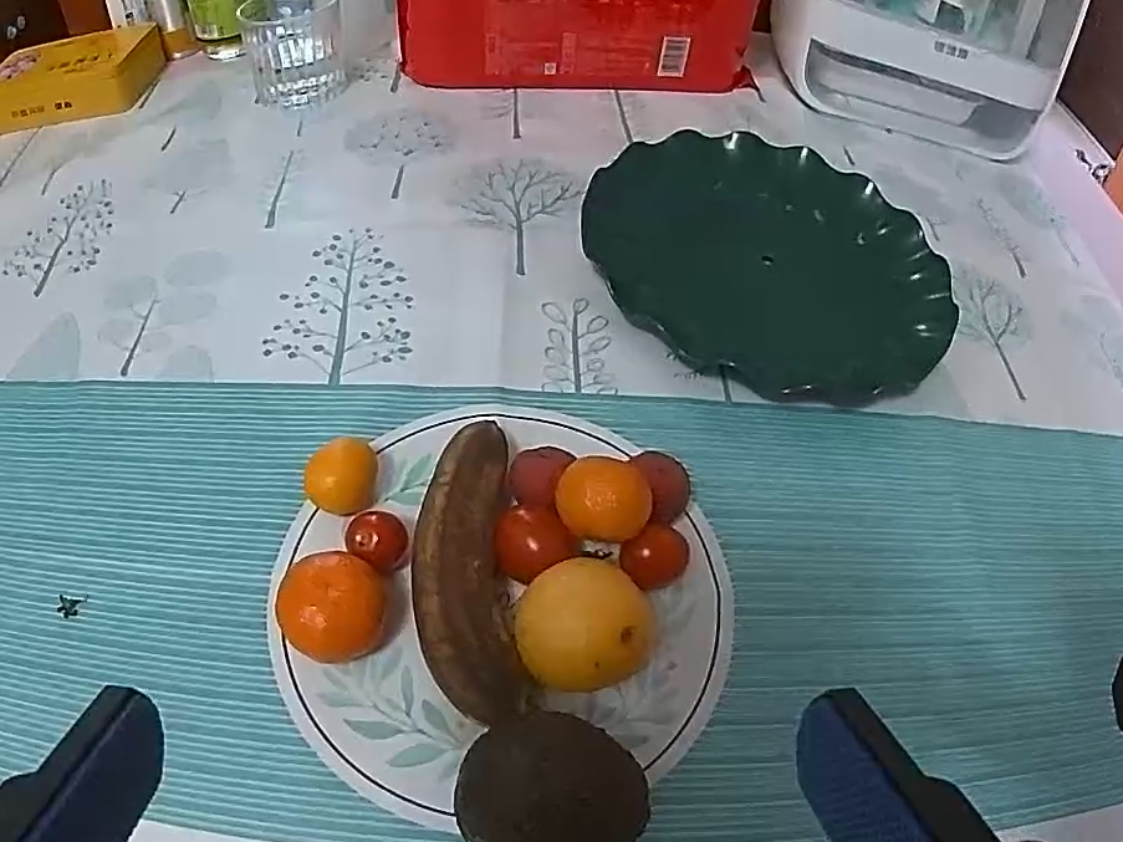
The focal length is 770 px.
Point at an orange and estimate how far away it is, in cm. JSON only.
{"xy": [333, 593], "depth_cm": 29.3}
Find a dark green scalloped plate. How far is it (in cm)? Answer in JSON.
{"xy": [769, 263], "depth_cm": 43.7}
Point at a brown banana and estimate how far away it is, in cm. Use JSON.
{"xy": [458, 588], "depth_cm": 29.7}
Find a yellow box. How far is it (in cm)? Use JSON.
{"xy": [85, 77], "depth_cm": 55.1}
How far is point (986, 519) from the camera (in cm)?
34.2
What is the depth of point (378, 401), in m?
0.390
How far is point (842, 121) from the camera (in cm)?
55.1
